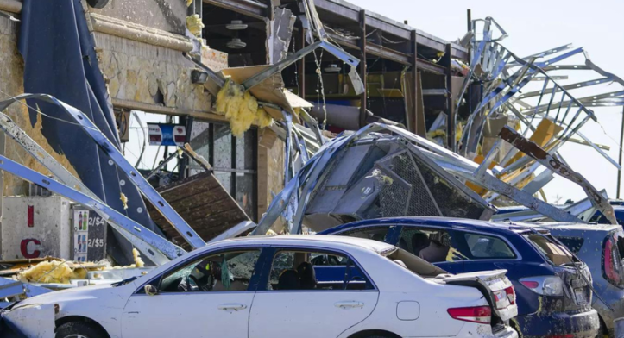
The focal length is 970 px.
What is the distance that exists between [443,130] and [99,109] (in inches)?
767

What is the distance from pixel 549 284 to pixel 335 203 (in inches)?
224

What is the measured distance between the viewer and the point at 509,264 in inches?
391

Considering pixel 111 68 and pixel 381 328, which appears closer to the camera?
pixel 381 328

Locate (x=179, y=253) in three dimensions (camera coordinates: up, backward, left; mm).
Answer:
(-1021, -11855, 1602)

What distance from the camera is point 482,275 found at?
8477mm

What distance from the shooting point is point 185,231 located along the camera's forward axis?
13.1m

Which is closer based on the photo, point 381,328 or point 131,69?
point 381,328

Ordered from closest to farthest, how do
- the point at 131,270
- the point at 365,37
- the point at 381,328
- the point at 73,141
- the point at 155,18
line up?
1. the point at 381,328
2. the point at 131,270
3. the point at 73,141
4. the point at 155,18
5. the point at 365,37

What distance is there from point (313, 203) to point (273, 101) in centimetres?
650

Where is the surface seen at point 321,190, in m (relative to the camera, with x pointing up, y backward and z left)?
(-0.35, -15.25, -0.15)

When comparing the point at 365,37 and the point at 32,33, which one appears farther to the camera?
the point at 365,37

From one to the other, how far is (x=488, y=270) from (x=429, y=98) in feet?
83.6

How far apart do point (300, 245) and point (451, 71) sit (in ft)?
88.2

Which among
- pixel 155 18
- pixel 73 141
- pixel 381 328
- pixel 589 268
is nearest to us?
pixel 381 328

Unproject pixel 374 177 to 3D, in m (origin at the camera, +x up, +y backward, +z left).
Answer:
(-0.13, -14.92, -0.96)

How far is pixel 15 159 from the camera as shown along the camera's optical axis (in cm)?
1569

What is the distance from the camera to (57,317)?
896 centimetres

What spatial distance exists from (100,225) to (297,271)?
7868 millimetres

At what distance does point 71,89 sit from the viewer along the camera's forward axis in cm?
1631

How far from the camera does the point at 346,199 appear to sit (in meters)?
14.9

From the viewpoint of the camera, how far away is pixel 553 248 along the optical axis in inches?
405

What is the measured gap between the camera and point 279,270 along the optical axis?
29.1ft
